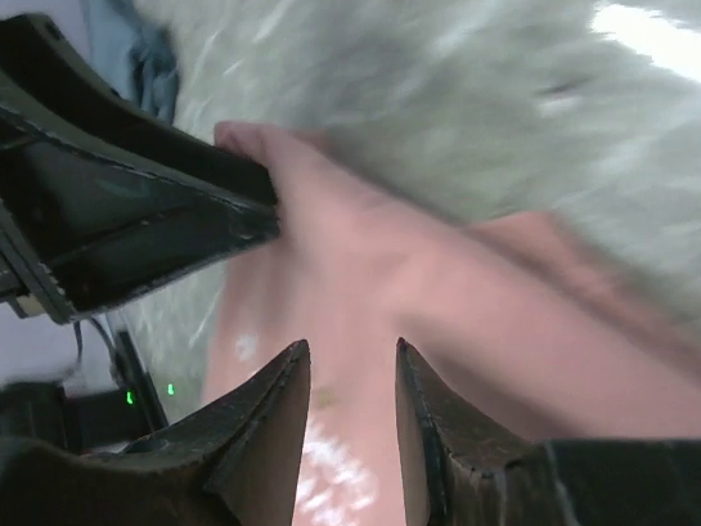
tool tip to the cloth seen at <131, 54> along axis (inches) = 11.1
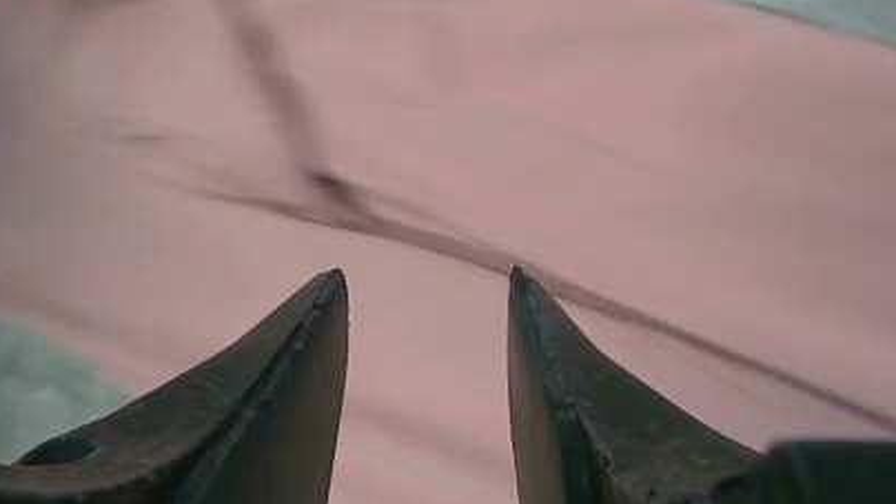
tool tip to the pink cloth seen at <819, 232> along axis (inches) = 3.3
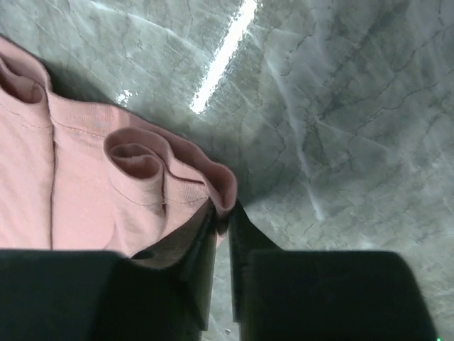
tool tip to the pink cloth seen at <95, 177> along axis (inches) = 1.0
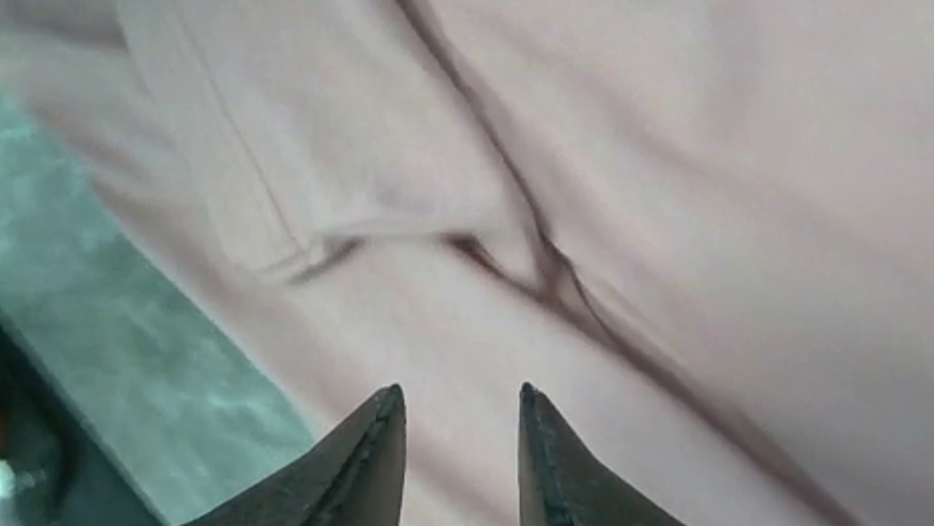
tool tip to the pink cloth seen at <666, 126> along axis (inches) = 2.2
